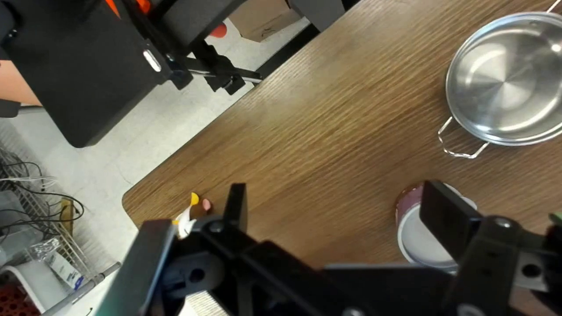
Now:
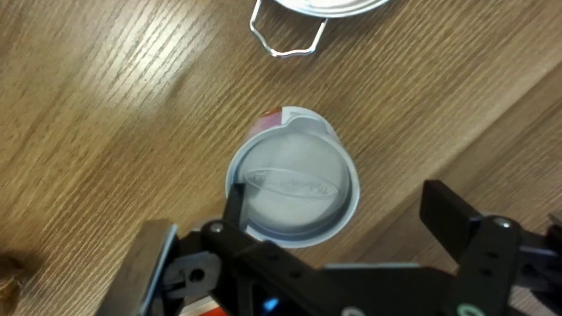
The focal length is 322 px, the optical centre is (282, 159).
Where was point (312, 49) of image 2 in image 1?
[475, 156]
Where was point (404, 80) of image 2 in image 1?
[530, 188]
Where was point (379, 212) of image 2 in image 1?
hidden
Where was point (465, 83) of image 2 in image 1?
out of view
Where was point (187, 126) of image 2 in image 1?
[366, 174]
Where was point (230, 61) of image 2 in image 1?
[410, 144]
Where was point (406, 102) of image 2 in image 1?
[527, 202]
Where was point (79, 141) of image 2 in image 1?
[293, 164]
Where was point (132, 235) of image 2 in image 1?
[301, 231]
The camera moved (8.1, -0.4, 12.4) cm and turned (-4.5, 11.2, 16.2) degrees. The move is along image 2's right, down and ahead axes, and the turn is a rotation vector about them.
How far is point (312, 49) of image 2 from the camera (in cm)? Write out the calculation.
Same point in image 1: (475, 156)
Lens distortion: small
With the camera's turn undone = (475, 156) rotated by (4.5, -11.2, -16.2) degrees = (389, 91)
Parallax in x = 389 - 312 = 77 px
Pixels from centre = 389 - 282 = 107 px
Depth = (focal length · move right - pixels from centre · move ahead) / parallax = (322 · 8.1 - 107 · 12.4) / 77 = (2608.2 - 1326.8) / 77 = 1281.4 / 77 = 16.6 cm
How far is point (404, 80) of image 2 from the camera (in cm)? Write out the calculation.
Same point in image 1: (530, 188)
Lens distortion: small
With the camera's turn undone = (530, 188) rotated by (4.5, -11.2, -16.2) degrees = (438, 107)
Parallax in x = 438 - 404 = 34 px
Pixels from centre = 438 - 282 = 156 px
Depth = (focal length · move right - pixels from centre · move ahead) / parallax = (322 · 8.1 - 156 · 12.4) / 34 = (2608.2 - 1934.4) / 34 = 673.8 / 34 = 19.8 cm
